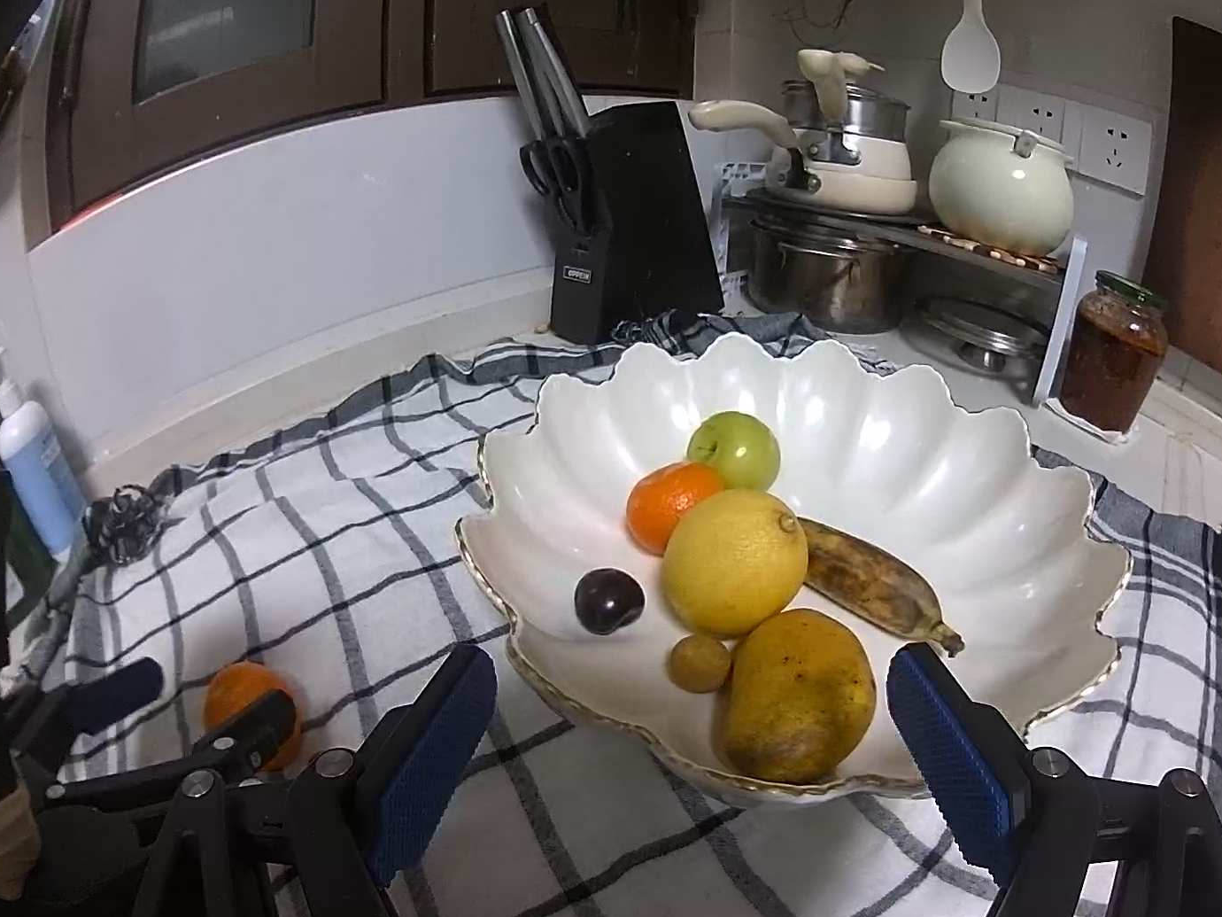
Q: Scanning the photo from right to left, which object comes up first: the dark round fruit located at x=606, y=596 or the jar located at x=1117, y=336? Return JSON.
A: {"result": "the jar"}
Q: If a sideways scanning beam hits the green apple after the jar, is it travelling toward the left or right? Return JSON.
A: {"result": "left"}
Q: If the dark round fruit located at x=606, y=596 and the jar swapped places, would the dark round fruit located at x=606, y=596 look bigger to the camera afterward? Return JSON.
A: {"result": "no"}
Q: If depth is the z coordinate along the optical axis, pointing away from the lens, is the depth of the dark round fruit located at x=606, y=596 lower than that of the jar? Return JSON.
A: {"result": "yes"}
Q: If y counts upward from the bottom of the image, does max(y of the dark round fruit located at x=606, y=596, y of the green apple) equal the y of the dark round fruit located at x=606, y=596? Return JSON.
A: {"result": "no"}
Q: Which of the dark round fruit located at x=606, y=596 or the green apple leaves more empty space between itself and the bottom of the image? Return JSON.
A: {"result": "the green apple"}
